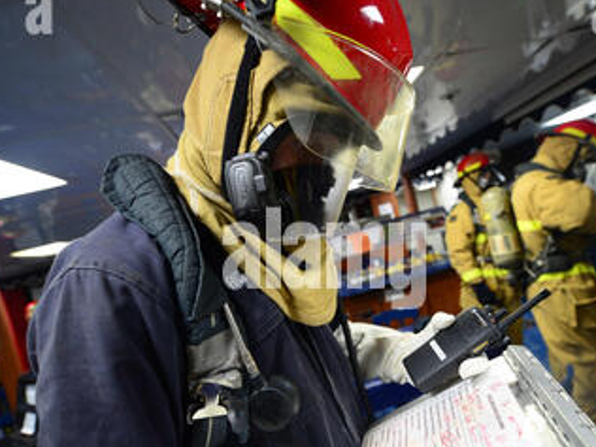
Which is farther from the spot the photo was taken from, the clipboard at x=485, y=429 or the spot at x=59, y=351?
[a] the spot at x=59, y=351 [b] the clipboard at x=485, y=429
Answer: [b] the clipboard at x=485, y=429
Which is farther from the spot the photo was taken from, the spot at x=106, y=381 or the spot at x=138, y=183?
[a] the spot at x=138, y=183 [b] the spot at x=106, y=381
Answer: [a] the spot at x=138, y=183
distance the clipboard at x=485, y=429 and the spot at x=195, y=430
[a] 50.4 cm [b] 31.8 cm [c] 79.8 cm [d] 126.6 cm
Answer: [b] 31.8 cm
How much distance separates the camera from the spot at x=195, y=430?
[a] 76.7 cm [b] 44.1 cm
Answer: [b] 44.1 cm
